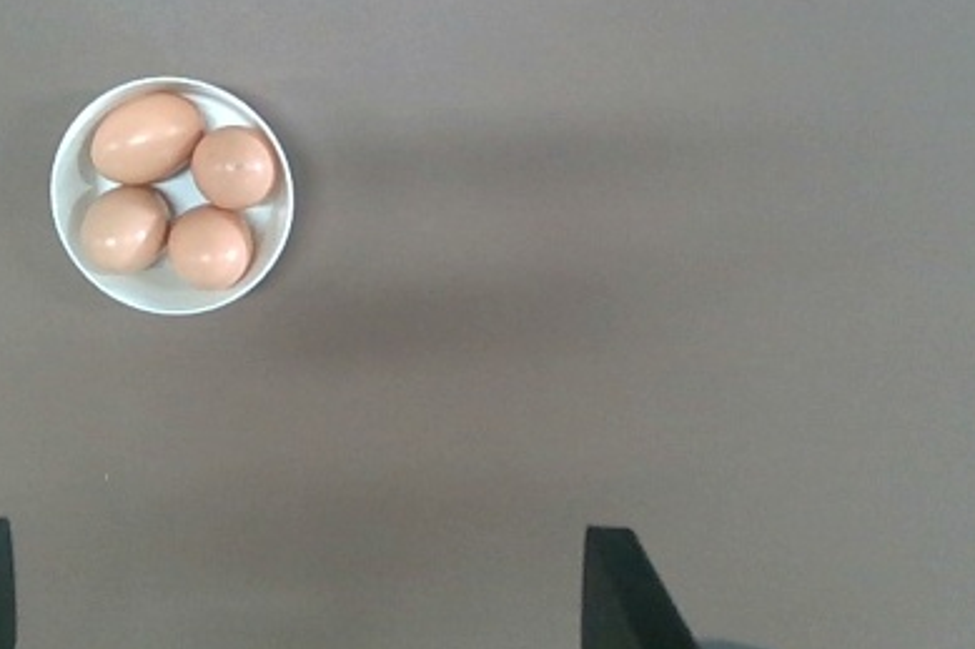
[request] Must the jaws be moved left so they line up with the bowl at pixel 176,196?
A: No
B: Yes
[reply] B: Yes
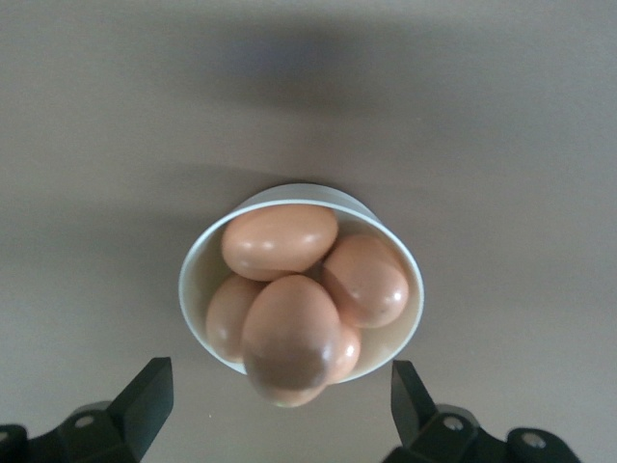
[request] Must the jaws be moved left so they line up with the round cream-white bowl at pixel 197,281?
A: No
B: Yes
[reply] B: Yes
